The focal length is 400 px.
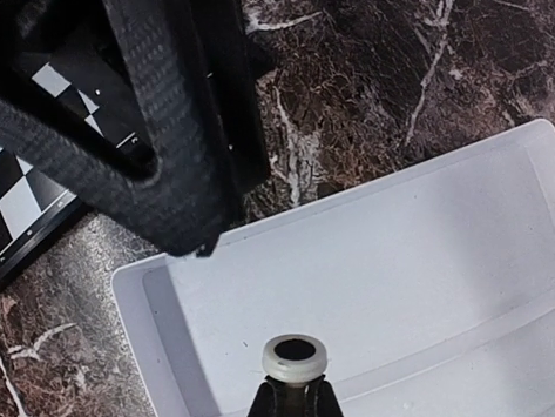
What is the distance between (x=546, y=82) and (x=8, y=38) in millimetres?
298

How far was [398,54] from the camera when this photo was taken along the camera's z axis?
0.240m

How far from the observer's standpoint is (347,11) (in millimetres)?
247

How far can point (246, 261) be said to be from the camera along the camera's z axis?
23.2cm

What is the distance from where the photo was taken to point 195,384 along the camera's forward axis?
22.6 centimetres

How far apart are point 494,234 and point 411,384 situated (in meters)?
0.103

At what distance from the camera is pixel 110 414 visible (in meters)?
0.230

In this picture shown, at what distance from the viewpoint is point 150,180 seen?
0.065m

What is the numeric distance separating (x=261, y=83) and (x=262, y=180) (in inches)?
6.21

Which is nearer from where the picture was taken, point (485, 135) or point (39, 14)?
point (39, 14)

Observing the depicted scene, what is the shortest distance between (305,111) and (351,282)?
0.348 ft

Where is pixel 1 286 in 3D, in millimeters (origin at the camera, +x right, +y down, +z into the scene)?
(-198, 57, 239)

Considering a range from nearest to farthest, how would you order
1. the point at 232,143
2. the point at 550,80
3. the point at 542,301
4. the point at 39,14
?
the point at 39,14 → the point at 232,143 → the point at 542,301 → the point at 550,80

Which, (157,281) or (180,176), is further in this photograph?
(157,281)

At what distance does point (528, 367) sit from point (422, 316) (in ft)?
0.274

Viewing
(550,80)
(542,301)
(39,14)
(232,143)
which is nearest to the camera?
(39,14)

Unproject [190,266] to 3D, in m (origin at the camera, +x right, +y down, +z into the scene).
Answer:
(-0.052, 0.034, 0.234)

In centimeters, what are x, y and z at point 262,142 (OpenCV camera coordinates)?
(-0.4, -1.7, 10.2)

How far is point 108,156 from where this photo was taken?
0.065 metres

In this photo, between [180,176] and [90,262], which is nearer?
[180,176]

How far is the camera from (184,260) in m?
0.235

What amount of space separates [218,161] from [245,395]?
198 millimetres

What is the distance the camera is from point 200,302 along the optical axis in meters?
0.231
